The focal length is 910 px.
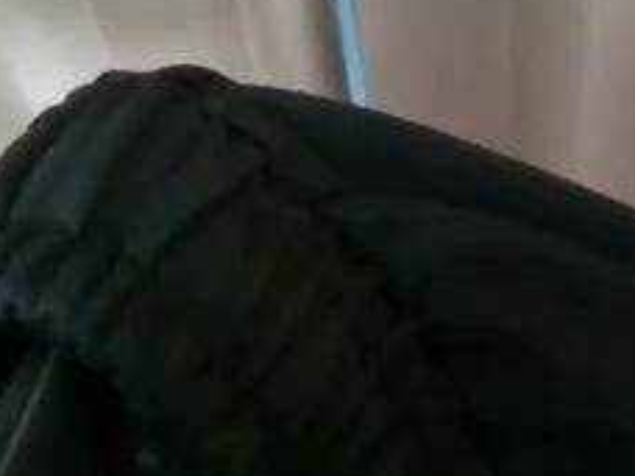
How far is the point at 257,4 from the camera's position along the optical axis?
0.807 m

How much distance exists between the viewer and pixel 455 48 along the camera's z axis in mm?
766

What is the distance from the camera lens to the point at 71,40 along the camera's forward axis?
879mm

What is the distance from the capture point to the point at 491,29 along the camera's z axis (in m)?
0.753
